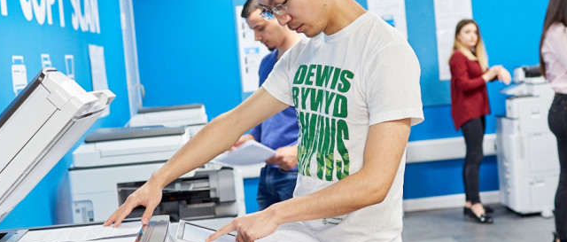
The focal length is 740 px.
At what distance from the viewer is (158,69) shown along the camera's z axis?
613 cm

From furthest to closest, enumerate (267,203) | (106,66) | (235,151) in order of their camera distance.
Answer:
1. (106,66)
2. (267,203)
3. (235,151)

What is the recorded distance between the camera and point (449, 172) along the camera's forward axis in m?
6.36

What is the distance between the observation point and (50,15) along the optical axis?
126 inches

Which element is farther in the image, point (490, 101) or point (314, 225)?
point (490, 101)

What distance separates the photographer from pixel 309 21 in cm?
153

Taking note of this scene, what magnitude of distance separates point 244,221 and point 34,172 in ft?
1.41

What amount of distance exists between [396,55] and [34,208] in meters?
1.81

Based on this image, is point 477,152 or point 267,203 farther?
point 477,152

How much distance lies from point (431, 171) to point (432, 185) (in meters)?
0.12

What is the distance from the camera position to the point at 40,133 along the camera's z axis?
1.25 m

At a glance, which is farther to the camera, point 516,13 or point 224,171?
point 516,13

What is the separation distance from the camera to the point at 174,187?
2971mm

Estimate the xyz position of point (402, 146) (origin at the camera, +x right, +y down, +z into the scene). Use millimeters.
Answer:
(223, 48, 1394)

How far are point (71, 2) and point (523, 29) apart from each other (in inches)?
159

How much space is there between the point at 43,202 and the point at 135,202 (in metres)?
1.41

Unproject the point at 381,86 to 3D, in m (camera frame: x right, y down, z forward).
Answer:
(0.18, -0.07, 1.40)

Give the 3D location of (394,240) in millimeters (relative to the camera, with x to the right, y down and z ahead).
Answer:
(230, 248, 1547)

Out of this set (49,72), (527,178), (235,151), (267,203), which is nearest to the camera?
(49,72)

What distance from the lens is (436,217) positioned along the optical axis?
5930mm

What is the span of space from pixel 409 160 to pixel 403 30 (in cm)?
109

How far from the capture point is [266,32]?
2.74m

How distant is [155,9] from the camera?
19.9 ft
